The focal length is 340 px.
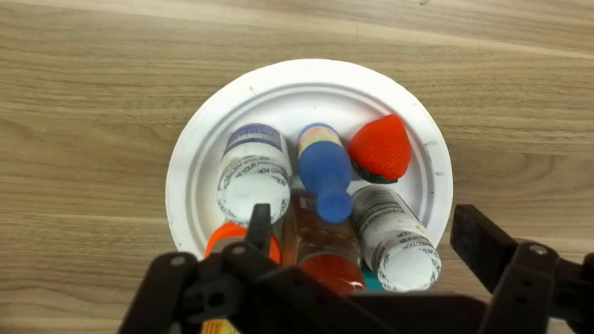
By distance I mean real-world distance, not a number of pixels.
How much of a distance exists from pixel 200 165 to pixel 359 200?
124mm

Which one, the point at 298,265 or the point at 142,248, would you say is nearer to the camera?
the point at 298,265

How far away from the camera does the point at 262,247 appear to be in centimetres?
12.6

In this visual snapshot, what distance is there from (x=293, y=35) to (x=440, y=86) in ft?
0.378

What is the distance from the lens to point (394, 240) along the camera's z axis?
0.680 feet

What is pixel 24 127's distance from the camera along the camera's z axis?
0.811 feet

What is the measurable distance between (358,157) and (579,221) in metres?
0.231

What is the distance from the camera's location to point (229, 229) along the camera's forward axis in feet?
0.738

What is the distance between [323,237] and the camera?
20.7cm

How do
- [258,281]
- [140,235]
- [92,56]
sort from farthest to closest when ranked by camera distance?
[140,235], [92,56], [258,281]

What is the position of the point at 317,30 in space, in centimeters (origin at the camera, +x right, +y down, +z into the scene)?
(1.3, -9.6, 23.7)

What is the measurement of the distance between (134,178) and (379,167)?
0.610 ft

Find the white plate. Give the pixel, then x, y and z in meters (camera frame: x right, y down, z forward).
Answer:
(315, 71), at (0.012, -0.065, 0.227)

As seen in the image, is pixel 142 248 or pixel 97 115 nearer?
pixel 97 115

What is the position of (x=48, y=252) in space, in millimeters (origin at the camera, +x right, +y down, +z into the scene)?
(-207, 69, 282)

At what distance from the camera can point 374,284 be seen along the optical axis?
0.757ft

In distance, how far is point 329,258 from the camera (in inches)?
7.51

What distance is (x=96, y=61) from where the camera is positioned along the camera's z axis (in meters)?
0.235
